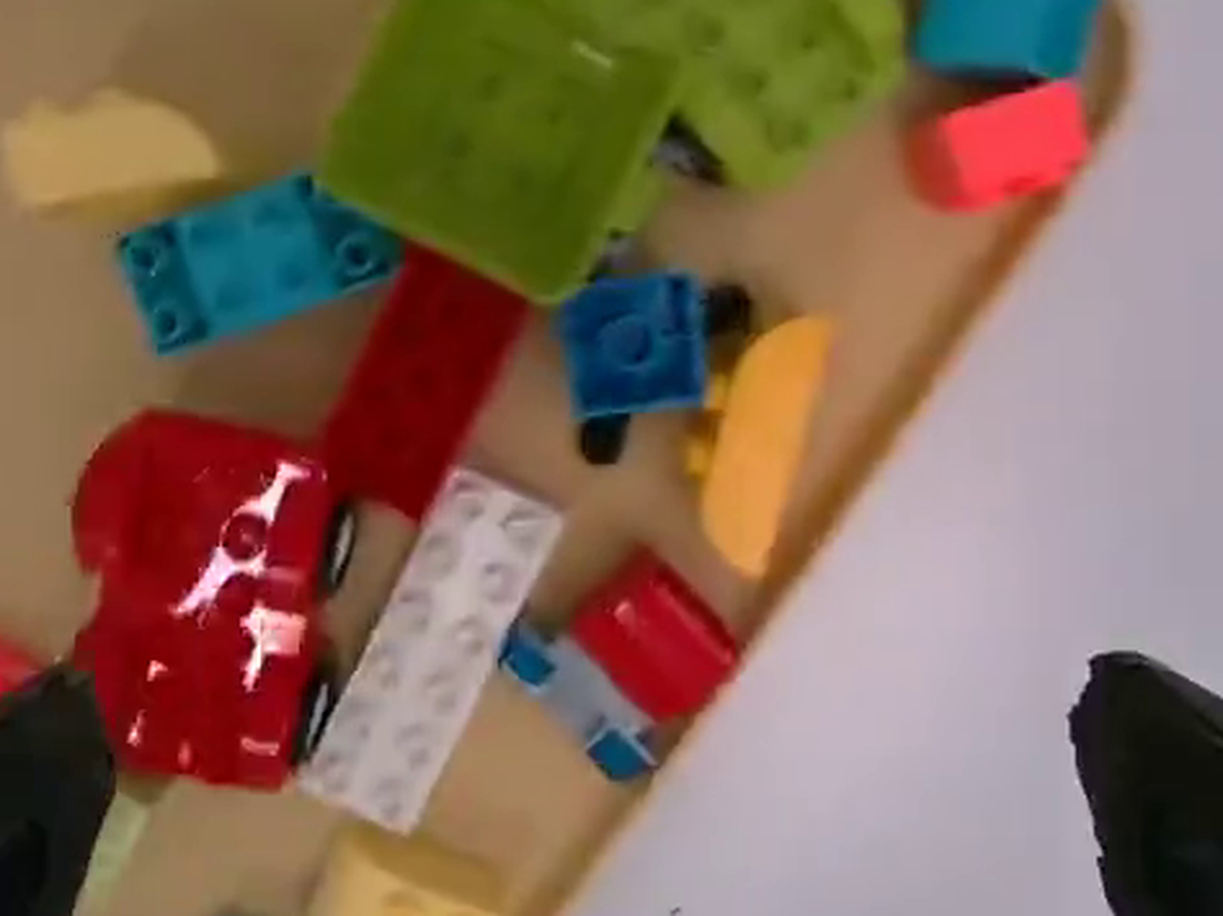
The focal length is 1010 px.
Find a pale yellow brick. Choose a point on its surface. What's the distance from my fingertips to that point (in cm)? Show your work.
Where the fingertips would meet: at (597, 716), depth ≈ 9.5 cm
Pale yellow brick: at (406, 904), depth ≈ 26.0 cm
Ahead = object depth - fingertip depth = 26.0 - 9.5 = 16.5 cm
Right of the fingertips ≈ -4.9 cm
Down from the fingertips ≈ 11.0 cm
Straight-line distance = √(ahead² + right² + down²) = √(16.5² + (-4.9)² + 11.0²) = 20.4 cm
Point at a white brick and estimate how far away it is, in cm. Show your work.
Pixel: (432, 648)
Opposite edges: (350, 814), (512, 488)
Apparent size = √((512 - 350)² + (814 - 488)²) = 364 px
True size ≈ 9.9 cm
Distance from the camera = focal length × true size / apparent size = 1010 × 9.9 / 364 = 27.5 cm
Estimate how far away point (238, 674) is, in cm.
24.5
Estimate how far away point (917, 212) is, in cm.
26.7
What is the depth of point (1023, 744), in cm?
28.1
